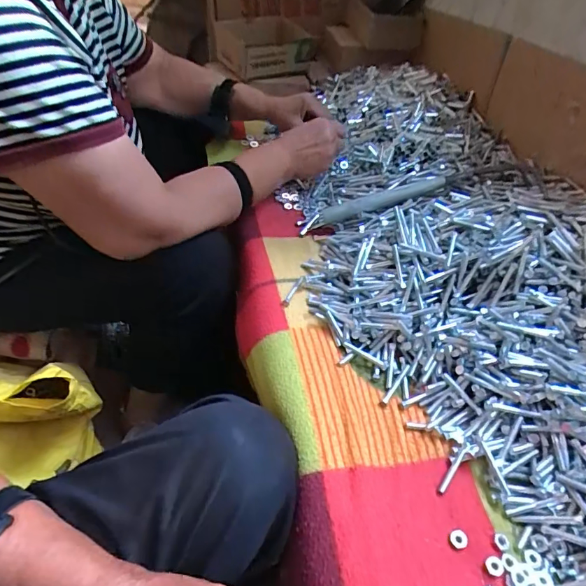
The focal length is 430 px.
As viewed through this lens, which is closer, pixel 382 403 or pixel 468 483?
pixel 468 483

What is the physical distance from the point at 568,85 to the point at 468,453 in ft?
1.74

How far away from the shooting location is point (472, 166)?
2.311ft

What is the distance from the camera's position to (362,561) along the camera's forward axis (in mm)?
358

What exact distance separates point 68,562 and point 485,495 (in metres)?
0.37

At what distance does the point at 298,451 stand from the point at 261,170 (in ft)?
1.43

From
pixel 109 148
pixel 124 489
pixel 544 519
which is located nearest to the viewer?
pixel 124 489

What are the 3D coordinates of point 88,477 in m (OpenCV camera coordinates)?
(-0.176, 0.158, 0.368)

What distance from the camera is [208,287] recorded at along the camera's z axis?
64.3 centimetres

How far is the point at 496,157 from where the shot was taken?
703mm

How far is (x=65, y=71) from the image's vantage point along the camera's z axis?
444 mm

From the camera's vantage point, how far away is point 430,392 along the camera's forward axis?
0.48m

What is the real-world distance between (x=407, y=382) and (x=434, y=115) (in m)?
0.49

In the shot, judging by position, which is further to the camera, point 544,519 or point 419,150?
point 419,150

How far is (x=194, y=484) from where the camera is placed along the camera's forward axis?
13.68 inches

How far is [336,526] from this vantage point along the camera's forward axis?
1.223ft

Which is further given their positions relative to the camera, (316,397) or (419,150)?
(419,150)

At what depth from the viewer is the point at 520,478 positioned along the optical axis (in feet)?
1.40

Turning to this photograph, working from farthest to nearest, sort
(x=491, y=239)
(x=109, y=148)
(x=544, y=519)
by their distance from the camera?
(x=491, y=239) > (x=109, y=148) > (x=544, y=519)

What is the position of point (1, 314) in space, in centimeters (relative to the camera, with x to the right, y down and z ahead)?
(-44.9, 3.3, 66.1)

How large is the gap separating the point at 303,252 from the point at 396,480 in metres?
0.34

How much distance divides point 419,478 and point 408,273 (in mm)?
239

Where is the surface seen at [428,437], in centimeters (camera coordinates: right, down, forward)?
(14.4, 15.3, 45.5)
